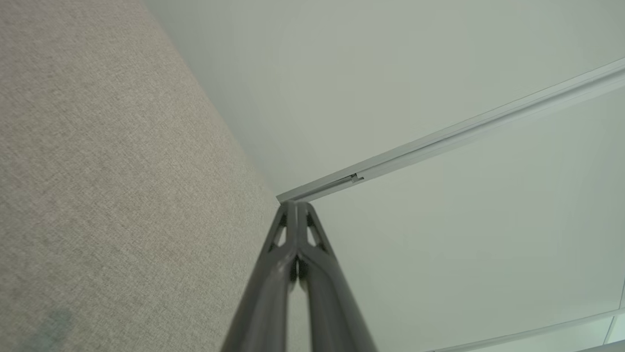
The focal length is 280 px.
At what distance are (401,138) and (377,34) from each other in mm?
262

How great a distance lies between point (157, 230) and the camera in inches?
8.18

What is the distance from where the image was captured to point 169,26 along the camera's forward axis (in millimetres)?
606

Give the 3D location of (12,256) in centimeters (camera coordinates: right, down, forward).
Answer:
(-14.9, 4.0, 12.2)

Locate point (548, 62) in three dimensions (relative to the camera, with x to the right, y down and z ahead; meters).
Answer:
(0.536, -0.257, 0.632)

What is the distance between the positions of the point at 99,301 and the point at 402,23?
689 mm

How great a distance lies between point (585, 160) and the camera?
30.35 inches

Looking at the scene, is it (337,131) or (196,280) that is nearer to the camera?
(196,280)

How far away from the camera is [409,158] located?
0.786m

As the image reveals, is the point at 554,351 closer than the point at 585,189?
No

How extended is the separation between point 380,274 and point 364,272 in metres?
0.058

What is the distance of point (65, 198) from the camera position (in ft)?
0.513

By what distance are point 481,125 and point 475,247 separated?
1.423ft

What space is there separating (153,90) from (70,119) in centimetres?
11.3

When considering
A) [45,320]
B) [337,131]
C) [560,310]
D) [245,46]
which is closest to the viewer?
[45,320]

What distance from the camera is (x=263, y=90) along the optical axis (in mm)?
682

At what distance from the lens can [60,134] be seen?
16.9cm

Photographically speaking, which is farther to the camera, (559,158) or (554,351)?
(554,351)

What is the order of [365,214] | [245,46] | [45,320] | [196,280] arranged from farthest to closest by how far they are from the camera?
[365,214] → [245,46] → [196,280] → [45,320]

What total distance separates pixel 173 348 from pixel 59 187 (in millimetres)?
130

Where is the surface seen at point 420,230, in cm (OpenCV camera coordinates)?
(35.1, 17.7, 90.1)

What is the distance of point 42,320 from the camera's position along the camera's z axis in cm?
12.3

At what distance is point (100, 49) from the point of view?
0.773ft
